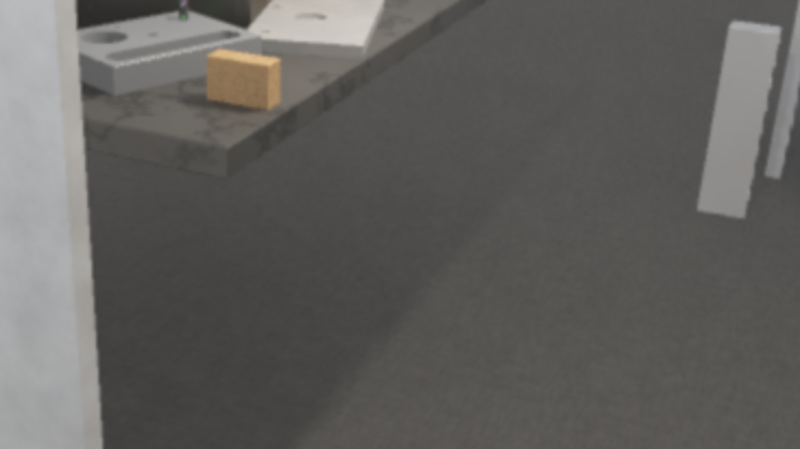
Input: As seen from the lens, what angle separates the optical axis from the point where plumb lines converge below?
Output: 65°
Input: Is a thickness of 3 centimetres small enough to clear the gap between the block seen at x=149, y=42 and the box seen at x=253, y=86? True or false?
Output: true
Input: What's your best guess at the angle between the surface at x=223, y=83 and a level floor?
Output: 90°
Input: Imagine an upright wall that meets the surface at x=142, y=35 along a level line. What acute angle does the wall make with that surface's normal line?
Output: 2°
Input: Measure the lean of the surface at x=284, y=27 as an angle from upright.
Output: 90°
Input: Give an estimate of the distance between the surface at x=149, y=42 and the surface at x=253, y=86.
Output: 15 centimetres
